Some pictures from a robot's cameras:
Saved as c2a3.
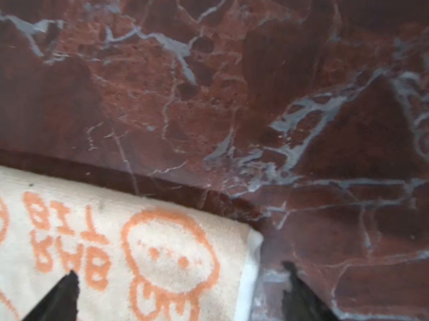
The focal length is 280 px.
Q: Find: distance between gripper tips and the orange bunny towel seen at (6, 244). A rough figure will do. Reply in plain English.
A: Distance from the fingertips to the orange bunny towel seen at (6, 244): 0.13m.
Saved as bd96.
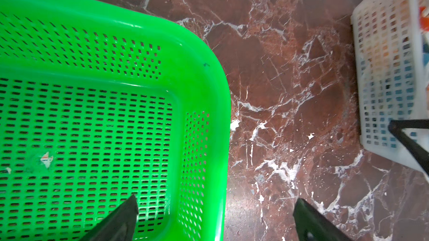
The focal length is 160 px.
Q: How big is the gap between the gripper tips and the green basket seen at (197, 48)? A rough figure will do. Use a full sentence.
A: The green basket seen at (197, 48) lies roughly 0.12m from the fingertips.
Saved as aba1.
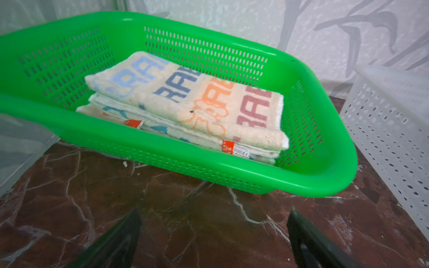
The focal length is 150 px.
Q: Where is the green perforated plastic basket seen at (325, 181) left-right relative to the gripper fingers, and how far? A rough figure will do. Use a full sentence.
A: The side-to-side move that centers the gripper on the green perforated plastic basket seen at (325, 181) is 0.08m right.
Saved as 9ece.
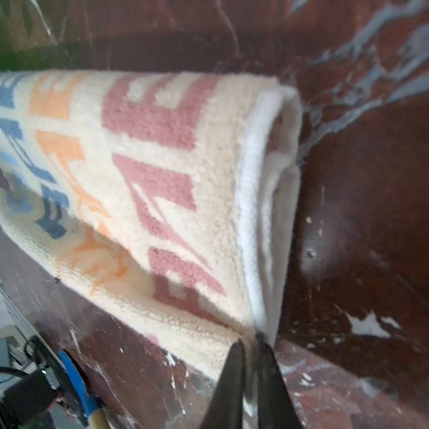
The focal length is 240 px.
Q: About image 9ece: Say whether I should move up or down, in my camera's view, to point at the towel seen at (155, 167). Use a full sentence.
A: In the camera picture, the vertical way to aim at the towel seen at (155, 167) is up.
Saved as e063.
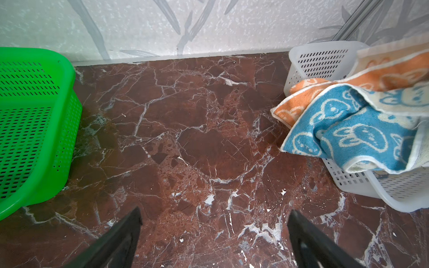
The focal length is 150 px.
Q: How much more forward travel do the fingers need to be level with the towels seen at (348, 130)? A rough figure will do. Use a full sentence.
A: Counting only the direction the gripper points, the towels seen at (348, 130) are ahead of the jaw tips by 0.15m.
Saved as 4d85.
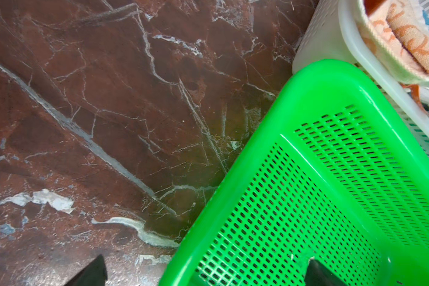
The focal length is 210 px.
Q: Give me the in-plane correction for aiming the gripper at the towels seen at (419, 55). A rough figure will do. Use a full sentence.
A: Relative to where the gripper currently aims, the towels seen at (419, 55) lie 0.28m right and 0.08m up.
